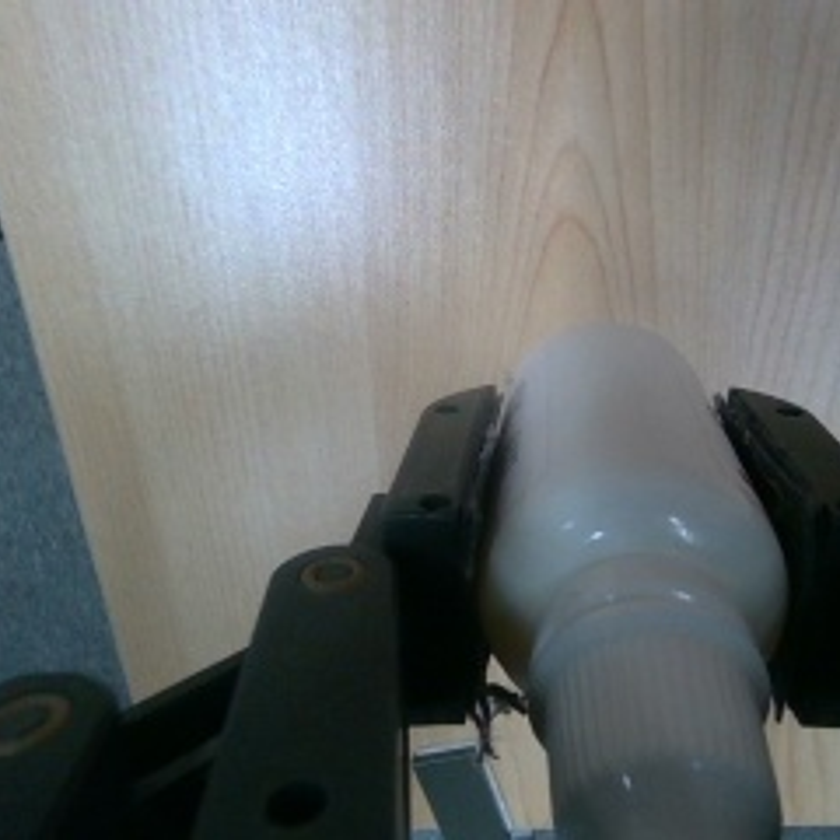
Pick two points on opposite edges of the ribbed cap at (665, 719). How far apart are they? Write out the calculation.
Actual span: about 1.9 cm
Opposite edges: (537, 723), (765, 717)
Apparent span = sqrt((765 - 537)^2 + (723 - 717)^2) = 228 px
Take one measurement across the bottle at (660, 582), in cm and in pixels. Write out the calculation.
Actual span: about 3.1 cm
Opposite edges: (481, 582), (785, 582)
Apparent span = 785 - 481 = 304 px
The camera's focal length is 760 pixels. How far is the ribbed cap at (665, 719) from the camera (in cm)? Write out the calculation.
Distance = focal length * actual span / apparent span = 760 * 1.9 / 228 = 6.3 cm
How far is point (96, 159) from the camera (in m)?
0.161
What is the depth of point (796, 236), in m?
0.172
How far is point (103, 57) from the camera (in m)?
0.153
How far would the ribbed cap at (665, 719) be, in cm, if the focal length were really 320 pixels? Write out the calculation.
Distance = focal length * actual span / apparent span = 320 * 1.9 / 228 = 2.7 cm
